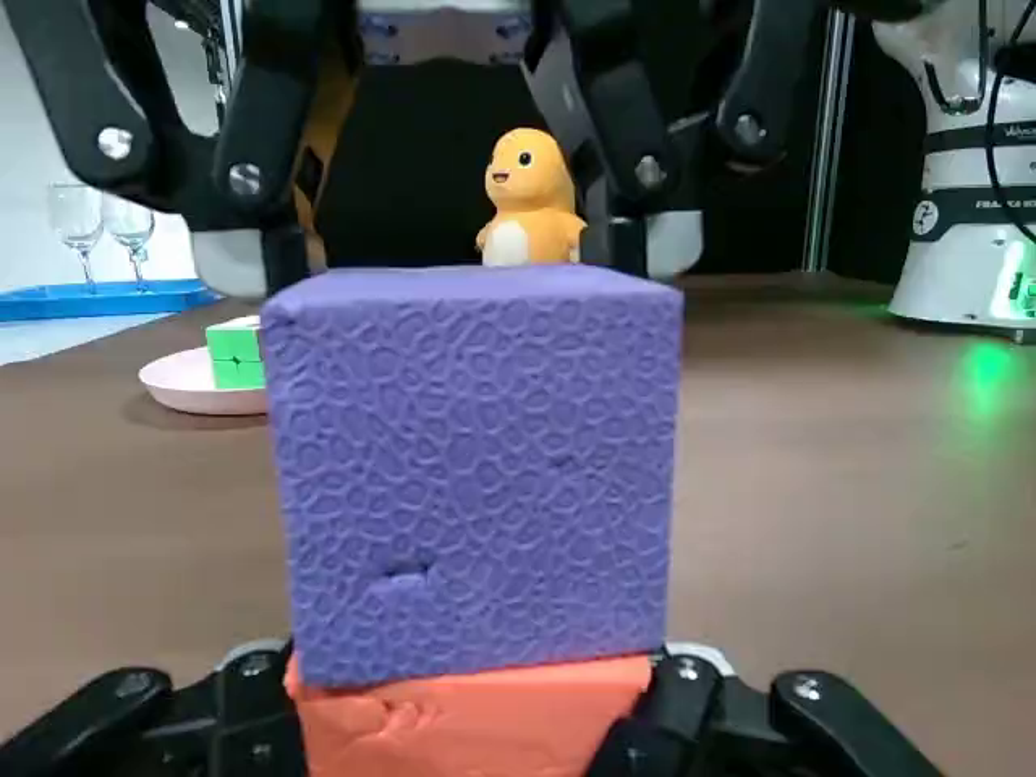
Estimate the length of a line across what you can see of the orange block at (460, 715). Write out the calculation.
Real span ≈ 4.8 cm
Endpoints: (300, 715), (618, 716)
Span in the image = √((618 − 300)² + (716 − 715)²) = 318 px
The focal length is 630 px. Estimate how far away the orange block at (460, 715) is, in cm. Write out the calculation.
Depth = focal length × real span / span in the image = 630 × 4.8 / 318 = 9.5 cm
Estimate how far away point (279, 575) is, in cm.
24.1
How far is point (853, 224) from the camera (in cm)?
122.1
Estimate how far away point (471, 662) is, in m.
0.093
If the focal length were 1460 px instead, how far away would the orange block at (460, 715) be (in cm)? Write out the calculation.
Depth = focal length × real span / span in the image = 1460 × 4.8 / 318 = 22.0 cm
